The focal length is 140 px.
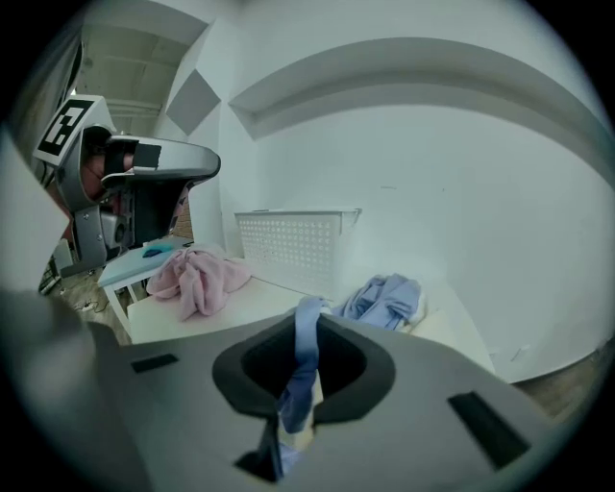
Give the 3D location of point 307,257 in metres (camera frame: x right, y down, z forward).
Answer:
(0.003, 0.029, 0.320)

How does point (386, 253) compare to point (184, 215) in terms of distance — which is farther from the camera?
point (184, 215)

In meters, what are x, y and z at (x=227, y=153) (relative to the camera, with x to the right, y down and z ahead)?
(-0.332, -0.379, 0.504)

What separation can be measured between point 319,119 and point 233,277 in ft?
2.027

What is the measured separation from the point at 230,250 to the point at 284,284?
1.134 ft

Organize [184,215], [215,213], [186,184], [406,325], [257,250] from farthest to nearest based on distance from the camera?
[184,215] → [215,213] → [257,250] → [406,325] → [186,184]

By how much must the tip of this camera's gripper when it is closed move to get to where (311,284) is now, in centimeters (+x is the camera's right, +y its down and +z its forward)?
(1.9, 4.6, 23.3)

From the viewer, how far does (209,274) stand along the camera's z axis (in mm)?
308

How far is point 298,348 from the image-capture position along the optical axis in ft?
0.289

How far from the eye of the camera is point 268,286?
39.9cm

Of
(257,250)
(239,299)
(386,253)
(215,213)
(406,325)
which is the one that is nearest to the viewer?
(406,325)

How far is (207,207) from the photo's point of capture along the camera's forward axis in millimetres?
589

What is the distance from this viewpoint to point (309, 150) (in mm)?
497

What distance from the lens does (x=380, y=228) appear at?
1.472 ft

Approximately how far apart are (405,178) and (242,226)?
51.4 cm

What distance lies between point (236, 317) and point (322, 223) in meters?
0.272

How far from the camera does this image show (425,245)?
15.30 inches

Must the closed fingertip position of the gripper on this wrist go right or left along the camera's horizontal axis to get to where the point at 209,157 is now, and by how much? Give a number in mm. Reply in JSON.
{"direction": "left", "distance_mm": 82}

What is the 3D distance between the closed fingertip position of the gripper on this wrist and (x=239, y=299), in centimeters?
30.1

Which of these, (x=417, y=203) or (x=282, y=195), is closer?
(x=417, y=203)

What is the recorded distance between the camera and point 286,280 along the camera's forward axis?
0.374 metres

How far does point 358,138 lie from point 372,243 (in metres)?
0.360

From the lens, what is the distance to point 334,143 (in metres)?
0.449

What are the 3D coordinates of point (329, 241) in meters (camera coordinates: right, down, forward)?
(0.044, -0.004, 0.285)

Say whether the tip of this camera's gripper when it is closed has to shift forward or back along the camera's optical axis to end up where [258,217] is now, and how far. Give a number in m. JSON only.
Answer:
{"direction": "forward", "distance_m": 0.253}

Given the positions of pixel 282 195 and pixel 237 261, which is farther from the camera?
pixel 282 195

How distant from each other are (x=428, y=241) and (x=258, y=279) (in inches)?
21.79
